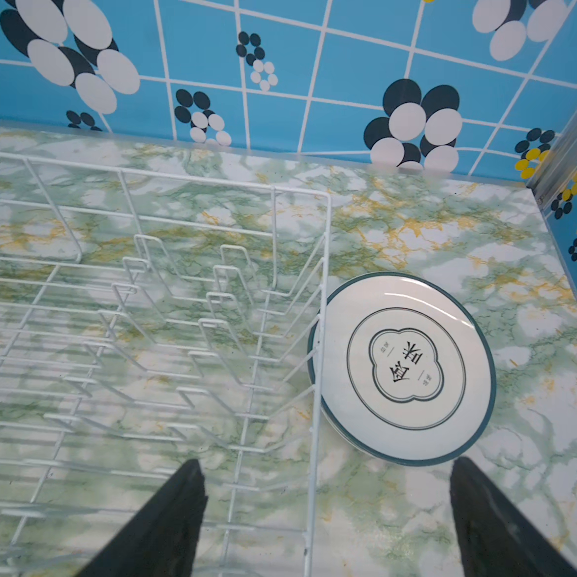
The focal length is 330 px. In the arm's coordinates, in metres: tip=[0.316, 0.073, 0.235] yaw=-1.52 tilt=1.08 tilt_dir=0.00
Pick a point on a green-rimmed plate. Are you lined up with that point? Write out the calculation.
Green-rimmed plate: pixel (405, 365)
Spot straight below the gripper: (295, 512)
Offset right in the picture ≈ 0.101 m
Offset up in the picture ≈ 0.113 m
Picture right, in the arm's axes = (cos(yaw), sin(yaw)) = (cos(-1.52), sin(-1.52)) = (0.051, -0.999)
Picture up, in the arm's axes = (-sin(yaw), cos(yaw)) = (0.999, 0.051)
Move = offset right × picture right + offset up × picture up = 0.101 × (0.051, -0.999) + 0.113 × (0.999, 0.051) = (0.118, -0.095) m
Goal = tip + move = (0.316, 0.073) + (0.118, -0.095) = (0.434, -0.022) m
Distance to move = √(0.118² + (-0.095)²) = 0.151 m
Lined up (within 0.02 m)? 0.151 ≥ 0.02, so no
